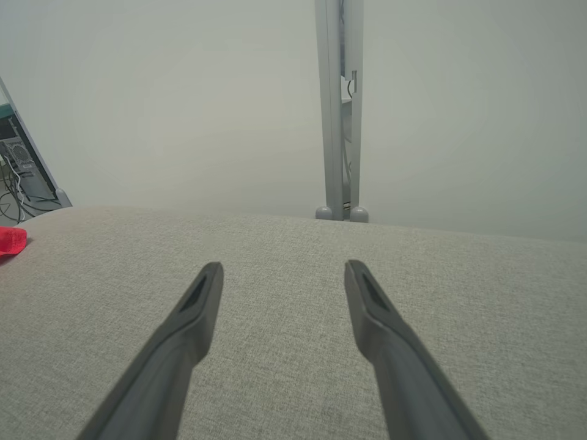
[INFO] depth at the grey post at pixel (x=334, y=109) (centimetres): 59
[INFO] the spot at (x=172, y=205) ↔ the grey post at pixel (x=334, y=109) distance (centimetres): 54
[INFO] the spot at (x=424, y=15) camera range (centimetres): 47
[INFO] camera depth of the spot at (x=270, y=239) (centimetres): 35
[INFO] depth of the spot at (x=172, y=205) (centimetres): 87
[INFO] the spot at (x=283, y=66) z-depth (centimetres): 57
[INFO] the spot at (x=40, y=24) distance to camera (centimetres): 71
